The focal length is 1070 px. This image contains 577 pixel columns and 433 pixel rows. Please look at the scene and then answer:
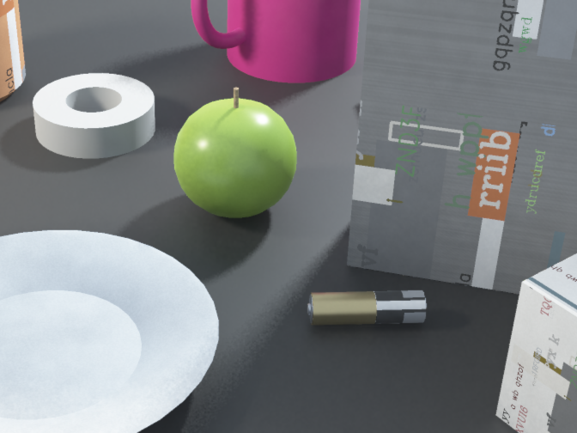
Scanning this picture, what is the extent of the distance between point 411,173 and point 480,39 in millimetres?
70

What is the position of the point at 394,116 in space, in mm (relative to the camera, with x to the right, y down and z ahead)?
(46, -43, 464)

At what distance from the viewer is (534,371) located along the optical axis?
0.40 metres

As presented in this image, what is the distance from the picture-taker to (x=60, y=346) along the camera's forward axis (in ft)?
1.47

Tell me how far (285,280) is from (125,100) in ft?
0.56

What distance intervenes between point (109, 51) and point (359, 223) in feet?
0.92

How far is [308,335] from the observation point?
0.47 m

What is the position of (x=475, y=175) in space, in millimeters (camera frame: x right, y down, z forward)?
(81, -18, 470)

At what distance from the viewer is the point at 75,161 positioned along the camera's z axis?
585 millimetres

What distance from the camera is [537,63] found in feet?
1.43

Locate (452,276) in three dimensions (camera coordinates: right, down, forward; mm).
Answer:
(76, 28, 501)

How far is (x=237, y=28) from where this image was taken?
26.46 inches

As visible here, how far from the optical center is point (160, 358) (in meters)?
0.44

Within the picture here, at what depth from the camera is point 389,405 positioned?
17.05 inches

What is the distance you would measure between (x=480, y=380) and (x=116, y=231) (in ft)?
0.64

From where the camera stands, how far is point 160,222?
1.764ft
